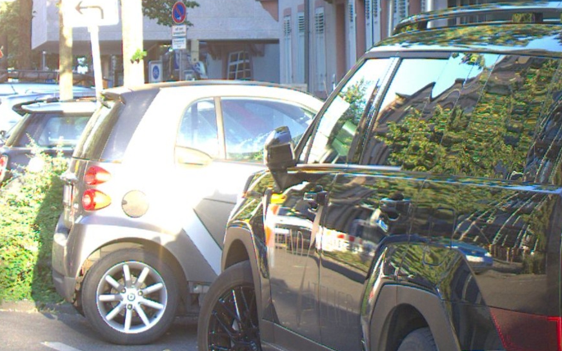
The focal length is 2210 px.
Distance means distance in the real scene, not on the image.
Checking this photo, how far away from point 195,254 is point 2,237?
138 inches

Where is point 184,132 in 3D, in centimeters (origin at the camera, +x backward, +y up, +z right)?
(-1306, 25, -57)

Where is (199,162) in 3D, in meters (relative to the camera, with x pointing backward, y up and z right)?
(-12.99, 0.08, -0.48)

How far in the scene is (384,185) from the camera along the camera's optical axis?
7.67 meters

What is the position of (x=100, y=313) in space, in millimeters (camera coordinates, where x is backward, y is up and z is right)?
(-14213, -883, -1161)

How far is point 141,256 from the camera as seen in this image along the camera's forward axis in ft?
42.1

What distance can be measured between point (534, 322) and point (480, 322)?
30 cm

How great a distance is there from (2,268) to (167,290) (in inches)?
120

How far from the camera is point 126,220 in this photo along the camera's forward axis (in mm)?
12921

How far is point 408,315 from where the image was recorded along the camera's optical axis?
23.0 ft

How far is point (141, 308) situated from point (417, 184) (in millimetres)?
5474

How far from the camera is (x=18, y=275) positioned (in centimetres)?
1573

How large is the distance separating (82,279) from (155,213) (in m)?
0.63

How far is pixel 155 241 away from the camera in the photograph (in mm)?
12915

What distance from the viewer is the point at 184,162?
1300 centimetres

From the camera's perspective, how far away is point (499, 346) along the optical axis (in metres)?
6.30

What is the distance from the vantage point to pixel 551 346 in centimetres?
614

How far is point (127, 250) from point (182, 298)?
0.50 metres
